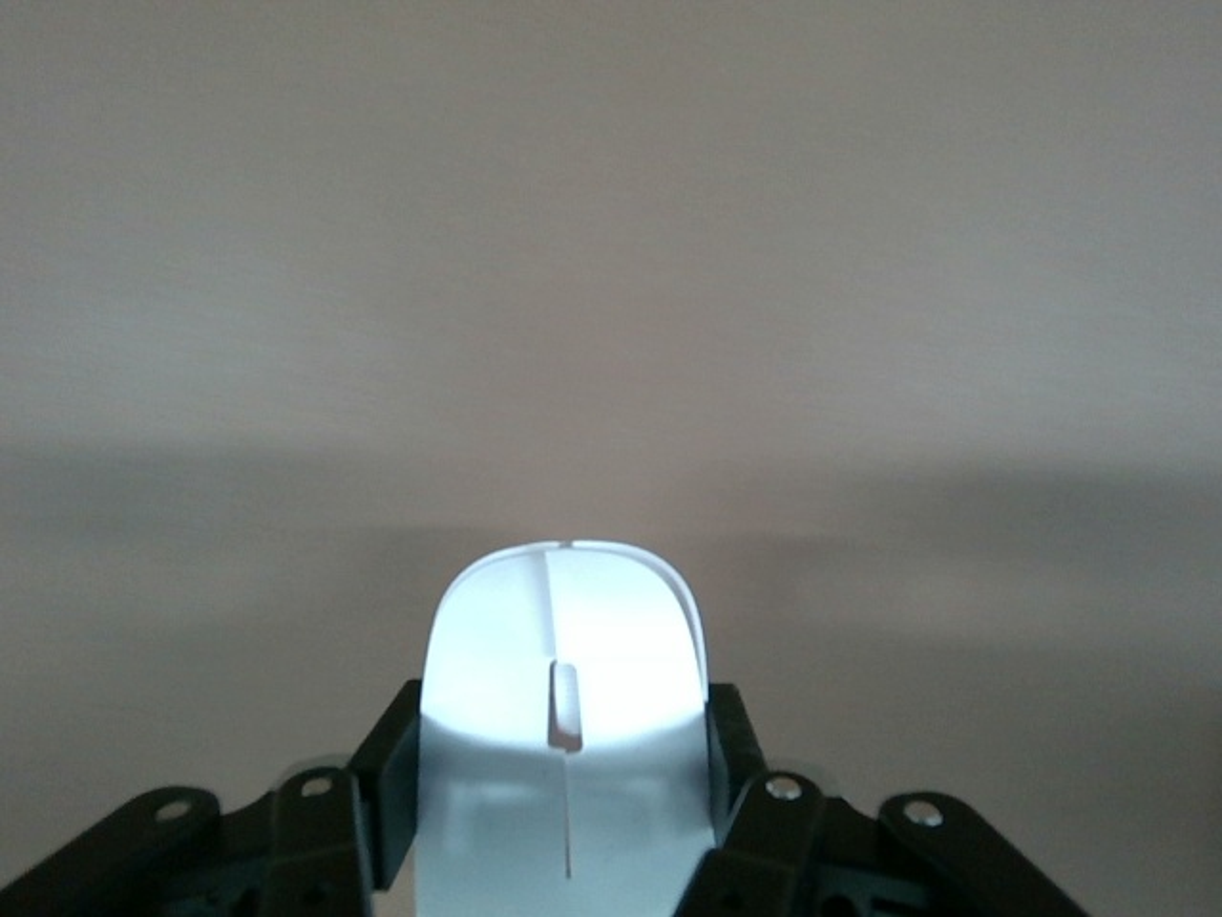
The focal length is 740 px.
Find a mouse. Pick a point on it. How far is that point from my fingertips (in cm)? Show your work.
Where the fingertips would meet: at (570, 746), depth ~ 16.4 cm
Mouse: at (564, 715), depth ~ 13.0 cm
Ahead = object depth - fingertip depth = 13.0 - 16.4 = -3.4 cm
Right of the fingertips ~ 0.1 cm
Down from the fingertips ~ -1.8 cm
Straight-line distance = sqrt(ahead**2 + right**2 + down**2) = sqrt((-3.4)**2 + 0.1**2 + (-1.8)**2) = 3.8 cm
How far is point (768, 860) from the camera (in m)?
0.092
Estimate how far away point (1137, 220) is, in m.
0.232
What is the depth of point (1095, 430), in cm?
23.5
